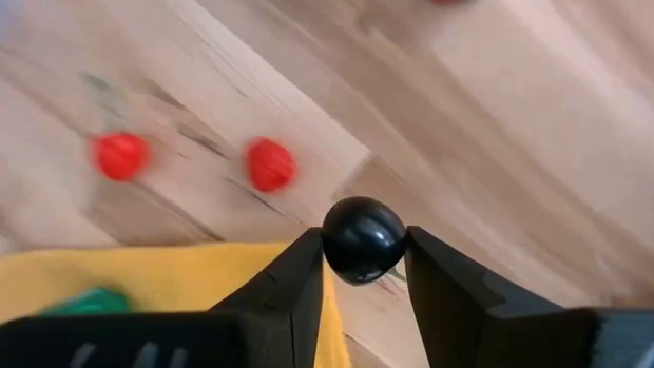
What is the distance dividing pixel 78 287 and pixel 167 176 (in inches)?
3.33

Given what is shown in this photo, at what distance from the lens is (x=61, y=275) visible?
0.645ft

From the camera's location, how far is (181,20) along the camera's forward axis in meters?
0.166

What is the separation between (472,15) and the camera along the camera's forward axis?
15.7cm

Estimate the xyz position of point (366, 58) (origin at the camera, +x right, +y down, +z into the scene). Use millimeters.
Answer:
(19, -60, 162)

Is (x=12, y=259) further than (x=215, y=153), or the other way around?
(x=12, y=259)

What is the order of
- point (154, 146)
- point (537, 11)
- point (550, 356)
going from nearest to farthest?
1. point (550, 356)
2. point (537, 11)
3. point (154, 146)

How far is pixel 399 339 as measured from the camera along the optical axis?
0.637ft

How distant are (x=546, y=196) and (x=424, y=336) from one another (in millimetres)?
125

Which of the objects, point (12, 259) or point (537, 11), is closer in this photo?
point (537, 11)

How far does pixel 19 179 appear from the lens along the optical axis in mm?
194

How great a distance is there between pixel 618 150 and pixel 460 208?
0.267 ft

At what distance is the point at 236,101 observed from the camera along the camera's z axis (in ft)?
0.566

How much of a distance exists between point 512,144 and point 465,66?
0.146 feet

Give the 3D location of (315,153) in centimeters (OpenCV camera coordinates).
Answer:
(-0.5, -1.6, 17.5)

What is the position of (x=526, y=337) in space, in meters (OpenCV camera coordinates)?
(0.028, 0.022, 0.047)

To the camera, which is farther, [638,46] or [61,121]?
[61,121]

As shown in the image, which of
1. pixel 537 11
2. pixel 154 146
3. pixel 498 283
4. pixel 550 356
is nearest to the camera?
pixel 550 356

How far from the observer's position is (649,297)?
0.582 ft

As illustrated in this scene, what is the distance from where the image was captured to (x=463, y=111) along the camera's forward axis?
0.539ft

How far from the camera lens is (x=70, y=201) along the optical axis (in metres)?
0.194

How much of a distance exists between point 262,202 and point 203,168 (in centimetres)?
3.6

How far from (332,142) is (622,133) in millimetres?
142
